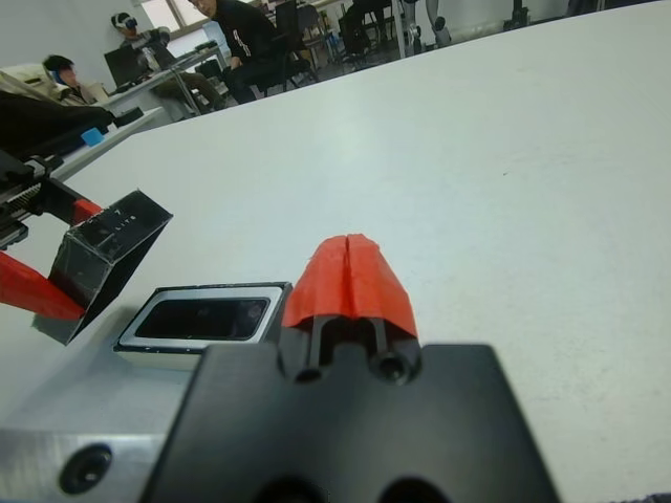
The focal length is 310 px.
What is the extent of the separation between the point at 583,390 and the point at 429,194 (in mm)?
156

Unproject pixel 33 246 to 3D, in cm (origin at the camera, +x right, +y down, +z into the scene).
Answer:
(-43.8, -3.5, 42.8)

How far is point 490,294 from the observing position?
15.3 centimetres

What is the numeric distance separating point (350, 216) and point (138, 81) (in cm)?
245.9

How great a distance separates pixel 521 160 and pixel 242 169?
30.8 cm

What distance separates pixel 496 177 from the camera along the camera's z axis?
219mm

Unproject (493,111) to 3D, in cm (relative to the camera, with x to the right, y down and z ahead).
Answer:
(13.9, -15.1, 29.4)

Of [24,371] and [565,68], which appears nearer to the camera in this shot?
[24,371]

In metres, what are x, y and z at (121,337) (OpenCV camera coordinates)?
(-0.132, 0.039, 0.183)

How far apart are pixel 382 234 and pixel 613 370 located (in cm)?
13.8

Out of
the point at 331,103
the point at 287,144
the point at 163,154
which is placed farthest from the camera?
the point at 163,154

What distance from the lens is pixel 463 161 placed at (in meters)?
0.25

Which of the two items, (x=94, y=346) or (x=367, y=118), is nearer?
(x=94, y=346)

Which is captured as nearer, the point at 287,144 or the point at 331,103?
the point at 287,144

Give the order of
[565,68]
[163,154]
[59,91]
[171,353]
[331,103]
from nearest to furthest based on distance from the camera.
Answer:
1. [171,353]
2. [565,68]
3. [331,103]
4. [163,154]
5. [59,91]

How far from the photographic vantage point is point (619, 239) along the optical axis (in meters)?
0.15

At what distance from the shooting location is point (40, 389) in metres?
0.20

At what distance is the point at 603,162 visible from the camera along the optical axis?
7.76 inches

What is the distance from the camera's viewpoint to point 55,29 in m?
2.05

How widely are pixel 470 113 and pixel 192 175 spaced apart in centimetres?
35.7

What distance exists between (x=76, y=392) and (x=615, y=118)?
41.5cm

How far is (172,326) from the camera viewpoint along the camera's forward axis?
179 mm

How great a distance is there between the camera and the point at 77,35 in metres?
2.18
